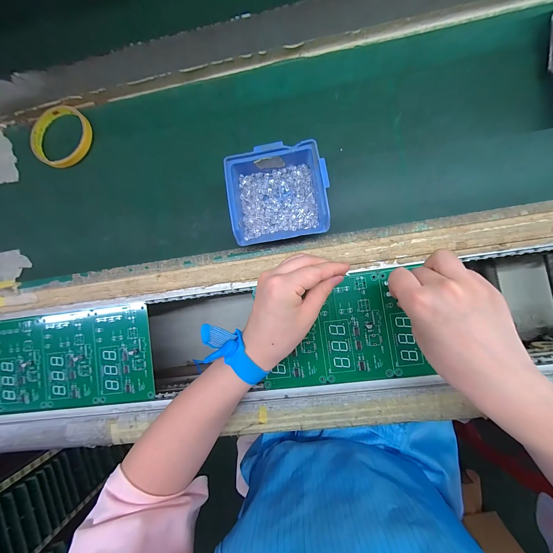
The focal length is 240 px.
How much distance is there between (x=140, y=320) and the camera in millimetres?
316

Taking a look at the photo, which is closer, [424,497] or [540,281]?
[424,497]

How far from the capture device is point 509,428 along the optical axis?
0.179 m

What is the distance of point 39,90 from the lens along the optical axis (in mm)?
300

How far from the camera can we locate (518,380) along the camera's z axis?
17.1 cm

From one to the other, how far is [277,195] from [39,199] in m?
0.340

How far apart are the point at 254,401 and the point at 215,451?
0.261m

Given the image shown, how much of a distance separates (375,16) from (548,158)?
9.74 inches

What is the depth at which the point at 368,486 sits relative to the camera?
24.9 centimetres

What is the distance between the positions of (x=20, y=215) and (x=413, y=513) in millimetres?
588

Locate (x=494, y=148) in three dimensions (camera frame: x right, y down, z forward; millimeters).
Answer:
(248, -145, 273)

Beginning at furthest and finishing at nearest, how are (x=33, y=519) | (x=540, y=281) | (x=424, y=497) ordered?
(x=33, y=519) > (x=540, y=281) > (x=424, y=497)

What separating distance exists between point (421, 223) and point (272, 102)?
0.236 meters

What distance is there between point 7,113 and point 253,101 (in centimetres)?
34.0

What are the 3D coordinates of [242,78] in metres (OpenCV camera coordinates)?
(-0.045, -0.260, 0.315)

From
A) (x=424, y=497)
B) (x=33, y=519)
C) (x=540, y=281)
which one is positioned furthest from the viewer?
(x=33, y=519)

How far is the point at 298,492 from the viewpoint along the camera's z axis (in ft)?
0.821

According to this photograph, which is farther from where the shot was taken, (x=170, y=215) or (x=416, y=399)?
(x=170, y=215)

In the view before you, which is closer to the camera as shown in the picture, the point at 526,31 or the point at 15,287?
the point at 526,31

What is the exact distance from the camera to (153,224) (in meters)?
0.323

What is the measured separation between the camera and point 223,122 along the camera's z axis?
31.4cm

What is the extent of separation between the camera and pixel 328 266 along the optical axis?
225 millimetres

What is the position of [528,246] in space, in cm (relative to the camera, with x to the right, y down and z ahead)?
(28.2, -3.4, 26.9)
